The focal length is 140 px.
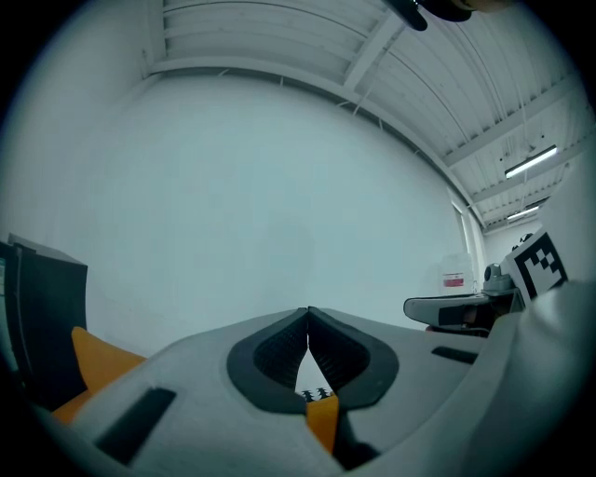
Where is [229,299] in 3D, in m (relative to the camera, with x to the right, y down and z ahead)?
(-0.242, 0.210, 0.428)

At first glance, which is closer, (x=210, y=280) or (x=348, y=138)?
(x=210, y=280)

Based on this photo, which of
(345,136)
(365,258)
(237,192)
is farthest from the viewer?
(345,136)

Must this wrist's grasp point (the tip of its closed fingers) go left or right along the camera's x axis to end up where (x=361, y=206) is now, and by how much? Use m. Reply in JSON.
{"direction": "right", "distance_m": 0.324}

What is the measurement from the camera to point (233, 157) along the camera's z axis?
0.54m

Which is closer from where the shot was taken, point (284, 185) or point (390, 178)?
point (284, 185)

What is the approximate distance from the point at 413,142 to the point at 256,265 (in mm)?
1836

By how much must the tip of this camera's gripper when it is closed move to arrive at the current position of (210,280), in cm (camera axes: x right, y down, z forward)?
(-31.3, 9.3, 31.3)

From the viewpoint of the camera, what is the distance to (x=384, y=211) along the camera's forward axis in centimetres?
76.7

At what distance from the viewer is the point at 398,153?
103.3 centimetres

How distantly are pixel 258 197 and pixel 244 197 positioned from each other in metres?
0.06

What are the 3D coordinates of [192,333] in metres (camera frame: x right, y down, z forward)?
(-0.369, 0.325, 0.355)

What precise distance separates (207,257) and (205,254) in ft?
0.04

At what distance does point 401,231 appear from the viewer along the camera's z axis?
2.566 feet

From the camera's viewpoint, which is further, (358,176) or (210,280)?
(358,176)

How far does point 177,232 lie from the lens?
0.41 metres

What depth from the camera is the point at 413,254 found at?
30.64 inches

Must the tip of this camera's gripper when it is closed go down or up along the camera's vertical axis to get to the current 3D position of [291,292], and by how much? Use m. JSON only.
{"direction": "down", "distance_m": 0.148}

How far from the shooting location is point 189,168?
1.543ft

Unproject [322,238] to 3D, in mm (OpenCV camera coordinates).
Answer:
(95, 3, 593)

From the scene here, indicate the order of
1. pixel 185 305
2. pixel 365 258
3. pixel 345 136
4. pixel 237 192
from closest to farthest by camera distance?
pixel 185 305 → pixel 237 192 → pixel 365 258 → pixel 345 136

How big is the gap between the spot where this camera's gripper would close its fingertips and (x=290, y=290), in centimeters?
41.9

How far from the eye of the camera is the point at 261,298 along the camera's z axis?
1.520ft

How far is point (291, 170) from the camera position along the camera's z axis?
62.5 centimetres

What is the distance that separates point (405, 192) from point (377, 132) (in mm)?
639

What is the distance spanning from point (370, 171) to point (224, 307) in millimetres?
1059

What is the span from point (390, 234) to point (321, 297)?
1.823 feet
